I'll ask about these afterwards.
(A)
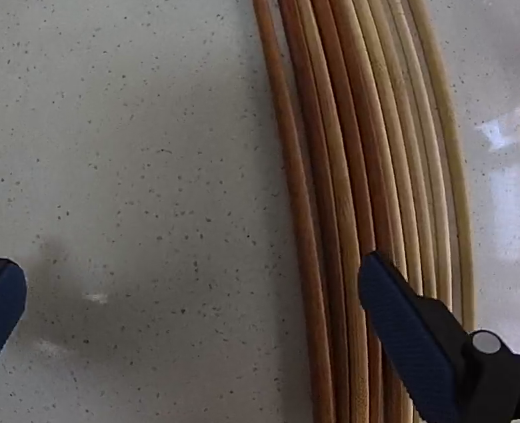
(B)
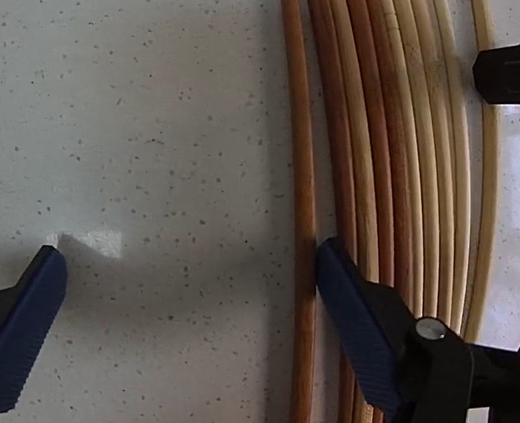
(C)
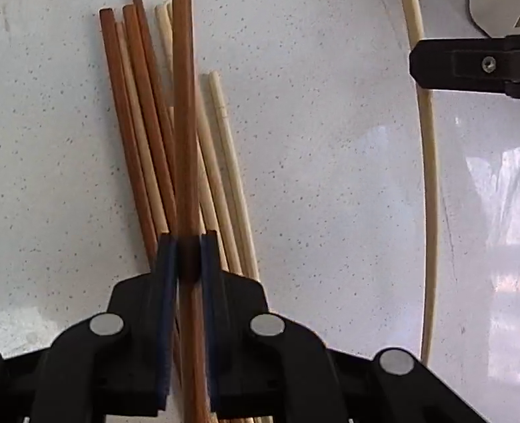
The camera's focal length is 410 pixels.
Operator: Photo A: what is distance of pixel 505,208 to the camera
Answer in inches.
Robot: 6.6 in
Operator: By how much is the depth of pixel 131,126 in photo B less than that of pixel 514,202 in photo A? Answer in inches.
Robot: 2.0 in
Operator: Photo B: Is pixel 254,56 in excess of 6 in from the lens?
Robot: no
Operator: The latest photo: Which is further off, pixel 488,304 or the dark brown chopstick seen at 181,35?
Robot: pixel 488,304
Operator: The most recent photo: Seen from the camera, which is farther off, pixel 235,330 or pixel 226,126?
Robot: pixel 226,126
